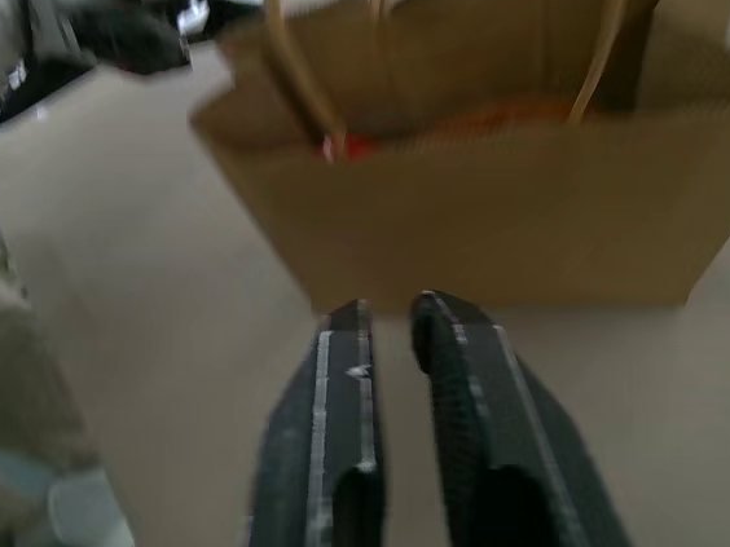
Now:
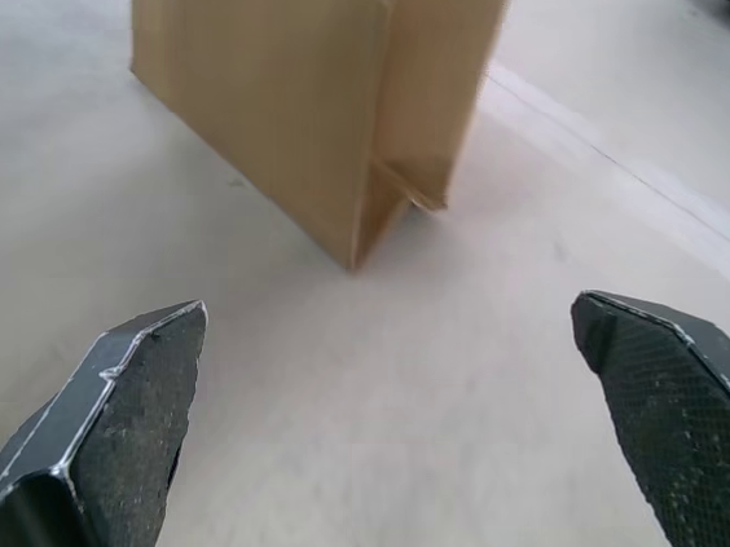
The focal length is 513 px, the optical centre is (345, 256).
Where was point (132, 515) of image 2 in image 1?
on the gripper
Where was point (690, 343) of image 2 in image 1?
on the gripper
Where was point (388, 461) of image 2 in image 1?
out of view
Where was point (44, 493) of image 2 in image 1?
on the gripper
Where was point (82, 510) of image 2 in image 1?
on the gripper
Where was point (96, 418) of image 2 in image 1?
on the gripper
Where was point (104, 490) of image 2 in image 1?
on the gripper
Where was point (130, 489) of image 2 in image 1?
on the gripper
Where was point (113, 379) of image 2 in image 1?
on the gripper
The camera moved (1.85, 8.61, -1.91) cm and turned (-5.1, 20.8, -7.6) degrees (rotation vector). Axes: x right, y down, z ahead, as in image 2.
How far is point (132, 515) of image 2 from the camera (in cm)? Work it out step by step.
In image 1: it moves with the camera, so can't triangulate
Depth by eye ≈ 6.7 cm
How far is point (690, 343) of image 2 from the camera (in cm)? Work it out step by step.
In image 1: it moves with the camera, so can't triangulate
Depth by eye ≈ 7.1 cm
